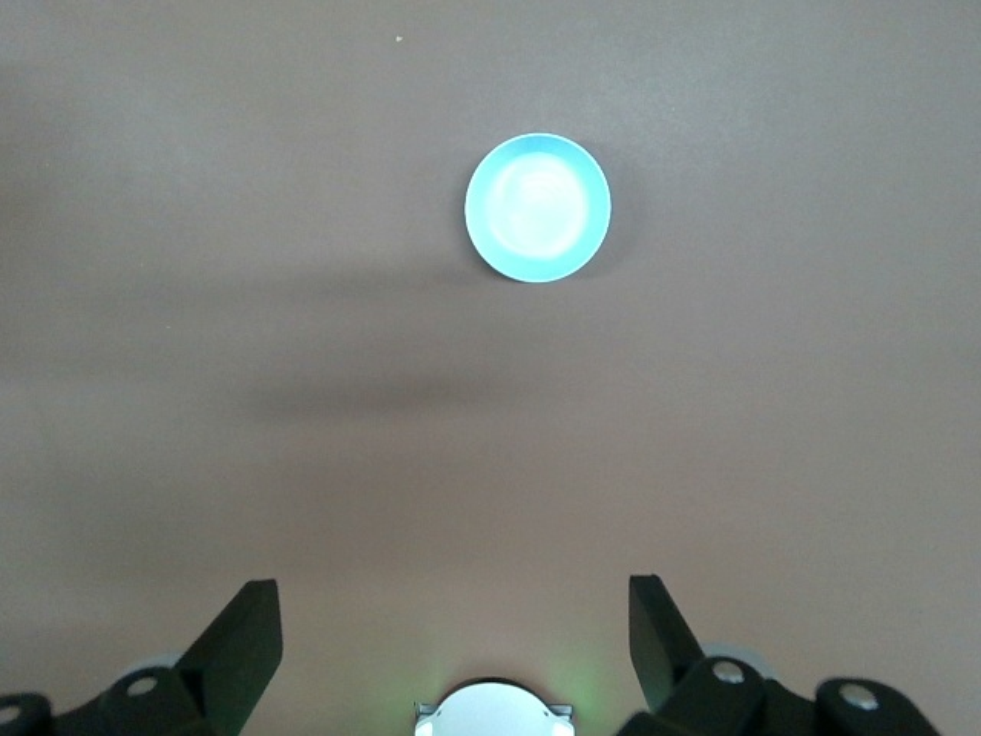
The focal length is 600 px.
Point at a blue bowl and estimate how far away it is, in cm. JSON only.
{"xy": [537, 210], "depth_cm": 53.3}
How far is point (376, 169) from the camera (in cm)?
53.0
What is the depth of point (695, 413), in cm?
58.4
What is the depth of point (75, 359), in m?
0.601
